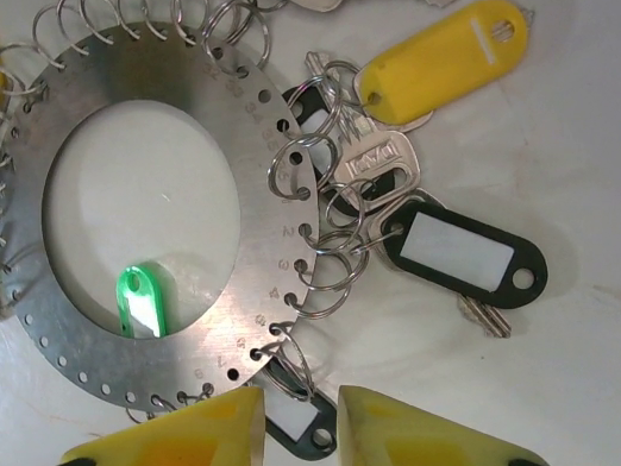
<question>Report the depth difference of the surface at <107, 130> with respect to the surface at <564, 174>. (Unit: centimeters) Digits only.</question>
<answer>3.9</answer>
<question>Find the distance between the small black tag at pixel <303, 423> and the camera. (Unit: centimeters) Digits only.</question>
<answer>15.8</answer>
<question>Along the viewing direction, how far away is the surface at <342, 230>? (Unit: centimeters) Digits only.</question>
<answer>15.0</answer>
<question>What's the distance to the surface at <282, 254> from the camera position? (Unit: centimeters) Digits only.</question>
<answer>15.5</answer>
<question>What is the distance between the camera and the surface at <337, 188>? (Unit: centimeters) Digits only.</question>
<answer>14.9</answer>
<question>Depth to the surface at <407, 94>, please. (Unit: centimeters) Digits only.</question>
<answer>14.0</answer>
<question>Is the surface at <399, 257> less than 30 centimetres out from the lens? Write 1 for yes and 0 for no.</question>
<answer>1</answer>
